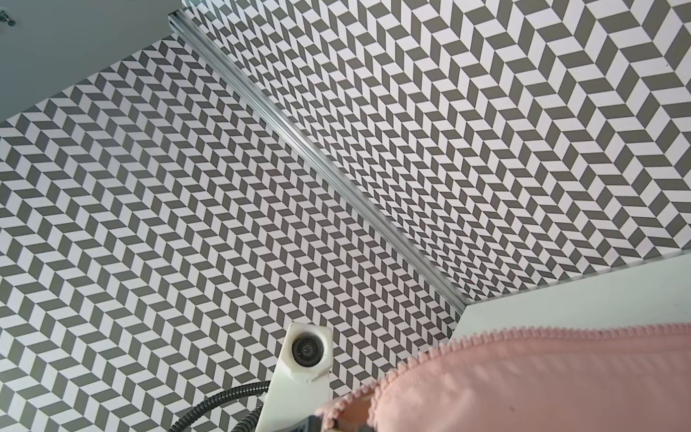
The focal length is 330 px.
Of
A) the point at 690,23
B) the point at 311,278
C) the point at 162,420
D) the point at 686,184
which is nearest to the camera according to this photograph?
the point at 690,23

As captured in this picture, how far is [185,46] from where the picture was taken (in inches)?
33.87

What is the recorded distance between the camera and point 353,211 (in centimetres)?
86.2

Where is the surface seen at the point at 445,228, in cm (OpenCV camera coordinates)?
(23.9, 3.2, 77.1)

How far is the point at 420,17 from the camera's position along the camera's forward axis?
0.515 m

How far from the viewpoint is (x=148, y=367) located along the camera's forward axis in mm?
619

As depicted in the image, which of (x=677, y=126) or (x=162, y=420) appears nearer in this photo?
(x=677, y=126)

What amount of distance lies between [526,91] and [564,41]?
72 mm

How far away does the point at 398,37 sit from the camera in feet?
1.817

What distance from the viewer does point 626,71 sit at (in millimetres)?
399

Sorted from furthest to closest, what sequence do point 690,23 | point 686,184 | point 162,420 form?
1. point 162,420
2. point 686,184
3. point 690,23

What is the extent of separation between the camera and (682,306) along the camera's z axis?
41.1 centimetres

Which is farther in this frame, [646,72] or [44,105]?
[44,105]

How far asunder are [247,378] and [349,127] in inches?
21.43

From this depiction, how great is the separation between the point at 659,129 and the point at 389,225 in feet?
1.796

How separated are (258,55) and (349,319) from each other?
23.62 inches

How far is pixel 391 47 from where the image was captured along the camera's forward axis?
0.571 meters

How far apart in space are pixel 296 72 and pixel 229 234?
36.1cm

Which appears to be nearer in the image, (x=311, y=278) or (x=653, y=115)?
(x=653, y=115)

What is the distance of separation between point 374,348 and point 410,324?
11.3 centimetres

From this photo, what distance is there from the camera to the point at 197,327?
66.5 centimetres

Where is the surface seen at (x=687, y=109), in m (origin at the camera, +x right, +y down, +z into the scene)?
(0.401, -0.117, 0.382)

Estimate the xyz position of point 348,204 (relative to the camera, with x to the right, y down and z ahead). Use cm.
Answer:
(1.3, -2.4, 86.5)
